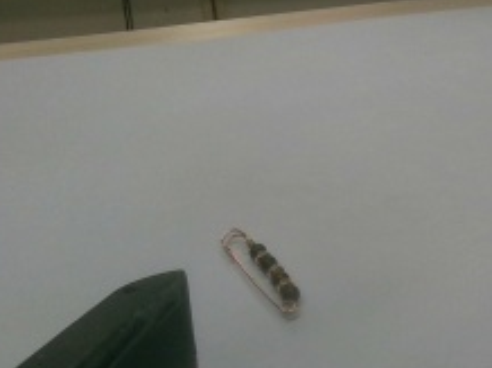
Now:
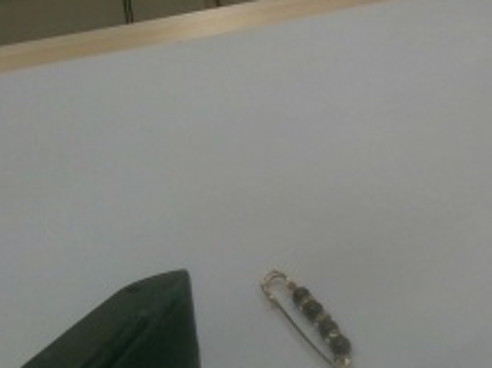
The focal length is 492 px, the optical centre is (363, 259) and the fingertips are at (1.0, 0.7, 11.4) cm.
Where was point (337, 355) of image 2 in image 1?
[285, 301]
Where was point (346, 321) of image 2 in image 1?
[298, 275]
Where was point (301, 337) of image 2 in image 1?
[253, 286]
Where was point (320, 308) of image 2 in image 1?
[273, 261]
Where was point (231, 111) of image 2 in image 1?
[214, 102]
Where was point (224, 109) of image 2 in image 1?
[208, 99]
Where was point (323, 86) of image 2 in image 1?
[304, 85]
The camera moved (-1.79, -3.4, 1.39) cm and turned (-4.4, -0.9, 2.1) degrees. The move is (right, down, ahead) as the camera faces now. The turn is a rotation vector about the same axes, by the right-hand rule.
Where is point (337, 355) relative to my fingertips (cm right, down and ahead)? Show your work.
In image 1: (285, 301)
Lens distortion: small
Corrected for the turn = (285, 301) rotated by (4.4, 0.9, -2.1) degrees = (294, 266)
Shift in y = 266 - 355 = -89 px
Pixels from centre = 266 - 259 = 7 px
Depth = (focal length * move down - pixels from centre * move ahead) / shift = (492 * (-3.4) - 7 * 1.39) / (-89) = (-1672.8 - 9.73) / (-89) = -1682.53 / (-89) = 18.9 cm
Right of the camera = (x - centre x) * depth / focal length = (337 - 363) * 18.9 / 492 = -1.0 cm
Down from the camera = (y - centre y) * depth / focal length = (355 - 259) * 18.9 / 492 = 3.7 cm
Offset = (right, down, depth) - fingertips = (-1.0, 3.7, 18.9) - (1.0, 0.7, 11.4) = (-2.0, 3.0, 7.5) cm
Between the fingers? no
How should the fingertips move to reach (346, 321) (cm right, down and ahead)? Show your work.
In image 1: (298, 275)
Lens distortion: small
Corrected for the turn = (298, 275) rotated by (4.4, 0.9, -2.1) degrees = (306, 239)
Shift in y = 239 - 321 = -82 px
Pixels from centre = 239 - 259 = -20 px
Depth = (focal length * move down - pixels from centre * move ahead) / shift = (492 * (-3.4) - (-20) * 1.39) / (-82) = (-1672.8 - (-27.8)) / (-82) = -1645 / (-82) = 20.1 cm
Right of the camera = (x - centre x) * depth / focal length = (346 - 363) * 20.1 / 492 = -0.7 cm
Down from the camera = (y - centre y) * depth / focal length = (321 - 259) * 20.1 / 492 = 2.5 cm
Offset = (right, down, depth) - fingertips = (-0.7, 2.5, 20.1) - (1.0, 0.7, 11.4) = (-1.7, 1.8, 8.7) cm
Between the fingers? no
